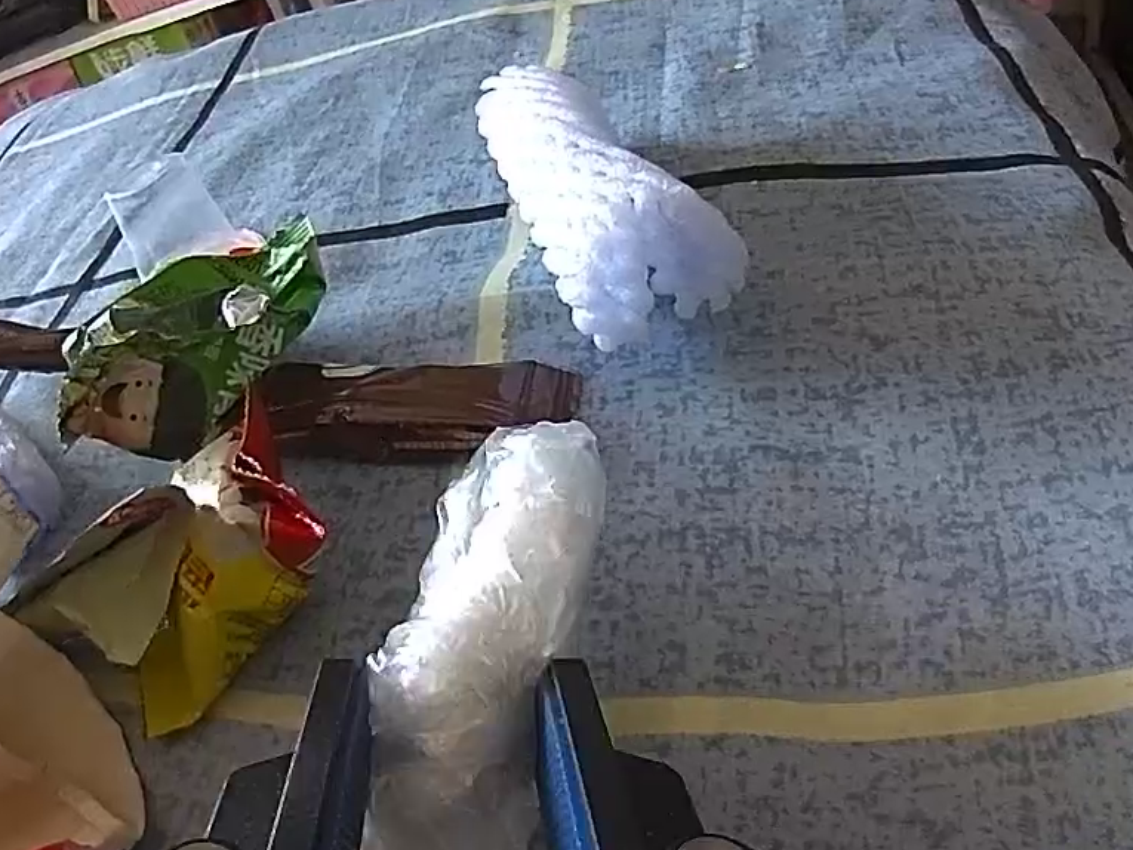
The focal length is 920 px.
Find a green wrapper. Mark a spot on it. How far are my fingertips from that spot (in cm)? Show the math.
Where the fingertips would meet: pixel (450, 717), depth ≈ 12.9 cm
Green wrapper: pixel (181, 347), depth ≈ 20.9 cm
Ahead = object depth − fingertip depth = 20.9 − 12.9 = 8.0 cm
Right of the fingertips ≈ -6.3 cm
Down from the fingertips ≈ -6.4 cm
Total distance = √(ahead² + right² + down²) = √(8.0² + (-6.3)² + (-6.4)²) = 12.0 cm
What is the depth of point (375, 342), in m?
0.22
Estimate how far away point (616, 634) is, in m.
0.15
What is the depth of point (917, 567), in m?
0.14
